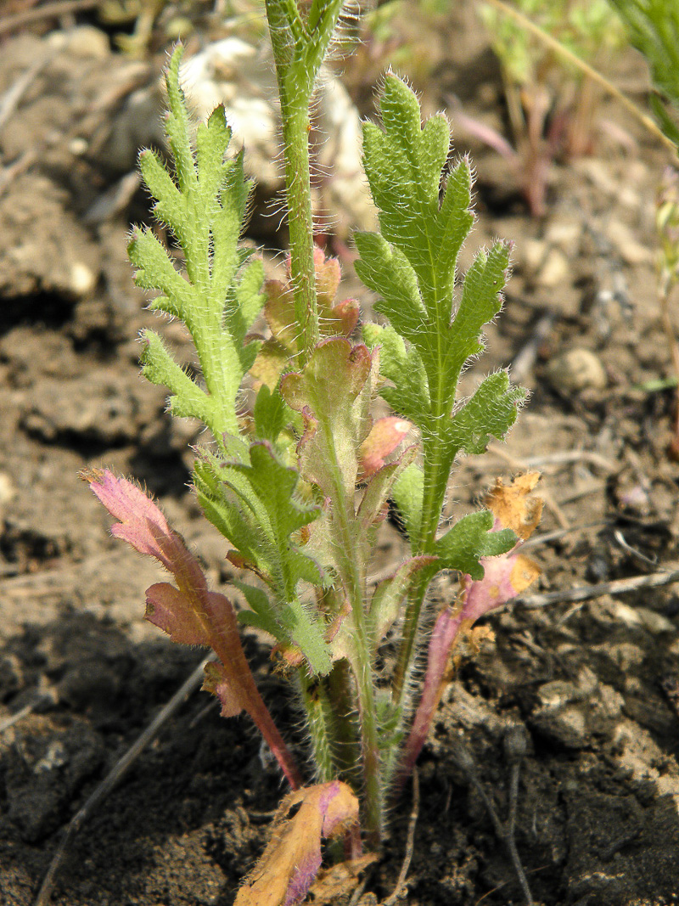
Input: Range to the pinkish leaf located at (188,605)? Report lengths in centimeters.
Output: 15.2
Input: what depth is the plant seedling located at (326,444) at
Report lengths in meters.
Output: 0.143
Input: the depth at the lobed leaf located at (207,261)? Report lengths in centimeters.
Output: 15.3
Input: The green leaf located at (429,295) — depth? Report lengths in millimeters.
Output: 141
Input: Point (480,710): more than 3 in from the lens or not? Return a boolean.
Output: true
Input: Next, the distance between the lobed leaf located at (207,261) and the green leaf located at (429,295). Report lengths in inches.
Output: 1.2
